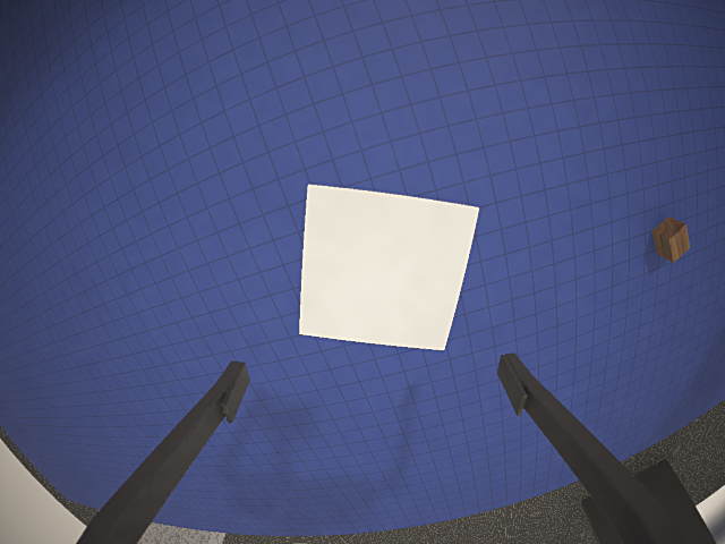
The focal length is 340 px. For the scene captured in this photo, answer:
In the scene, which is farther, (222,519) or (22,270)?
(222,519)

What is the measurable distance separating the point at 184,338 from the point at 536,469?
385 mm

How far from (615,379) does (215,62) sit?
1.367 feet

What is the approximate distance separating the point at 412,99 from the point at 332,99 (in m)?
0.047

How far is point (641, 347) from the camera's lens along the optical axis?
243mm

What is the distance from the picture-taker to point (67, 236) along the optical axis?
219mm

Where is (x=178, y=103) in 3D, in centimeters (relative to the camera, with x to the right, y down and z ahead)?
(-11.9, -10.9, 18.2)

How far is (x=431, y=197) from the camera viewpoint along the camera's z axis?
20.3 centimetres

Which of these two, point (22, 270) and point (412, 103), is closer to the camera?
point (412, 103)

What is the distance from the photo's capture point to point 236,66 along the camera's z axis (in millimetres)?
174

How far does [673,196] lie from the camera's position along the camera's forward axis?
189 mm

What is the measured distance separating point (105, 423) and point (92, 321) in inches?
6.48

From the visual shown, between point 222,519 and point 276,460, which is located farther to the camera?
point 222,519

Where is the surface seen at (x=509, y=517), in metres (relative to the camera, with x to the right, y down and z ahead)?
(0.889, 1.486, 1.575)

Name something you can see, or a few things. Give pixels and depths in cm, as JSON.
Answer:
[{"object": "cube", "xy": [671, 239], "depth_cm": 18.0}, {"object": "tile", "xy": [383, 266], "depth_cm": 21.9}]

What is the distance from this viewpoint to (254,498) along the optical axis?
0.341 meters

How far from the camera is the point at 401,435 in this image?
282 mm

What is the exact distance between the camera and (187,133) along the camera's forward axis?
0.622 feet
